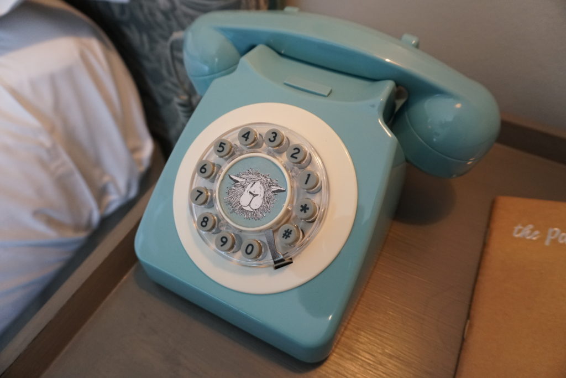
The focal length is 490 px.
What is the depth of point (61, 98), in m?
0.401
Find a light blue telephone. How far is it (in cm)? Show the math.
Location: (299, 166)
Opposite edges: (194, 300), (404, 36)
Size in pixels = sqrt((404 - 194)**2 + (300 - 36)**2) = 337 px
Actual size ~ 23.0 cm
Distance from the camera = focal length * actual size / size in pixels = 490 * 23.0 / 337 = 33.4 cm
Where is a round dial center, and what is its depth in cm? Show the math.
Location: (253, 191)
Opposite edges: (237, 227), (270, 156)
Size in pixels = sqrt((270 - 237)**2 + (227 - 156)**2) = 78 px
Actual size ~ 5.3 cm
Distance from the camera = focal length * actual size / size in pixels = 490 * 5.3 / 78 = 33.3 cm
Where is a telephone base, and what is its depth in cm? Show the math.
Location: (314, 270)
Opposite edges: (239, 327), (330, 71)
Size in pixels = sqrt((330 - 239)**2 + (327 - 71)**2) = 272 px
Actual size ~ 18.3 cm
Distance from the camera = focal length * actual size / size in pixels = 490 * 18.3 / 272 = 33.0 cm
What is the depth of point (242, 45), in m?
0.380
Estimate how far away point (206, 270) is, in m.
0.330
